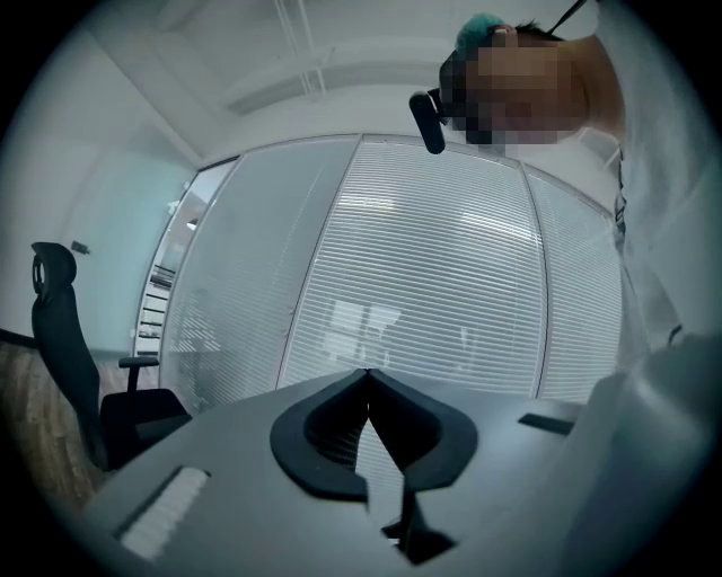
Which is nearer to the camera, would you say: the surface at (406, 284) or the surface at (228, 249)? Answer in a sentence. The closer one is the surface at (406, 284).
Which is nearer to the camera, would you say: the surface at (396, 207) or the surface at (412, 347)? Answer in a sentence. The closer one is the surface at (412, 347).
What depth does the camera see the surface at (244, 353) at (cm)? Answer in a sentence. I'd say 68.9 cm.
